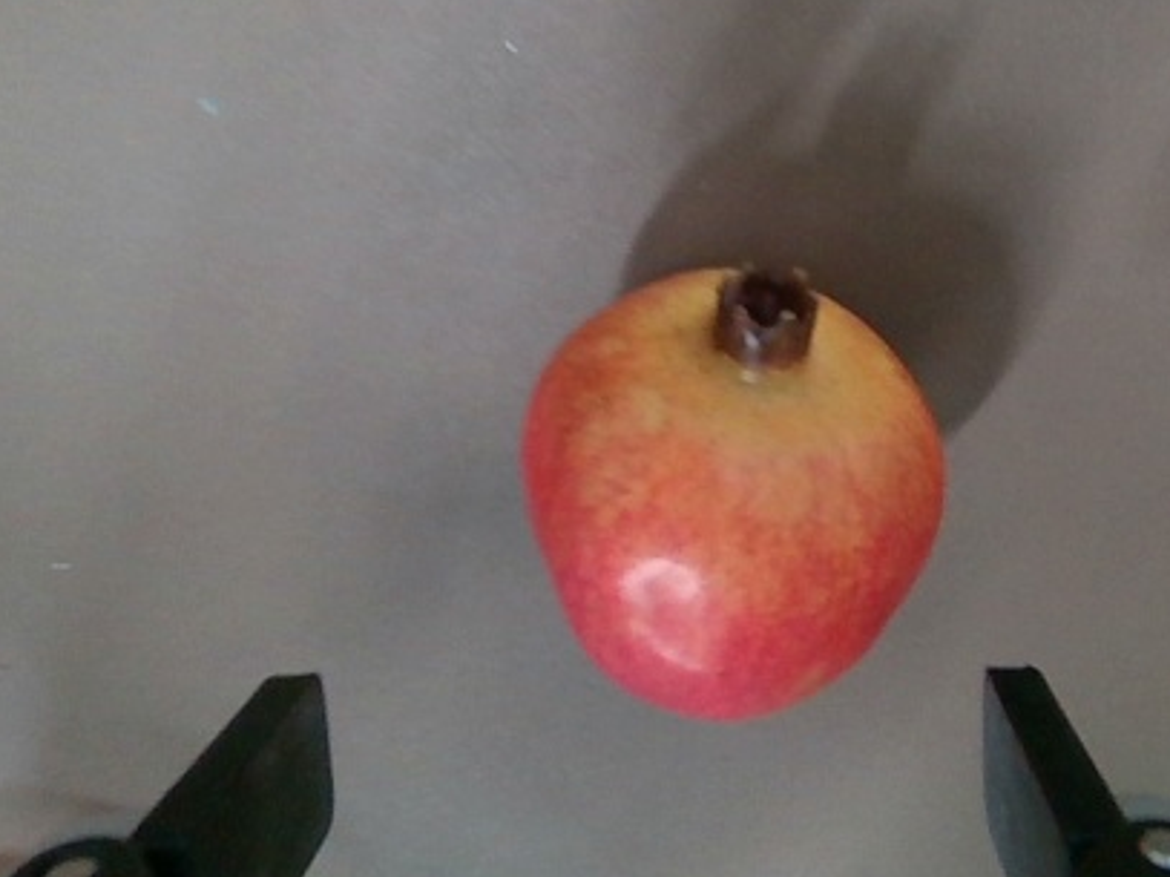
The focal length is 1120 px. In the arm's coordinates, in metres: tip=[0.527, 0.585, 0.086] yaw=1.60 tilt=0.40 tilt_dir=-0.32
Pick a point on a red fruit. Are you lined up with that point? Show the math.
Red fruit: at (734, 452)
Going straight down, the gripper lands at: (670, 638)
Gap right in the picture ≈ 0.008 m
Gap up in the picture ≈ 0.026 m
Picture right, in the arm's axes = (cos(yaw), sin(yaw)) = (cos(1.60), sin(1.60)) = (-0.029, 1.000)
Picture up, in the arm's axes = (-sin(yaw), cos(yaw)) = (-1.000, -0.029)
Move = gap right · picture right + gap up · picture up = 0.008 · (-0.029, 1.000) + 0.026 · (-1.000, -0.029) = (-0.026, 0.007) m
Goal = tip + move = (0.527, 0.585) + (-0.026, 0.007) = (0.501, 0.592) m
Distance to move = √((-0.026)² + 0.007²) = 0.027 m
Lined up (within 0.02 m)? 0.027 ≥ 0.02, so no
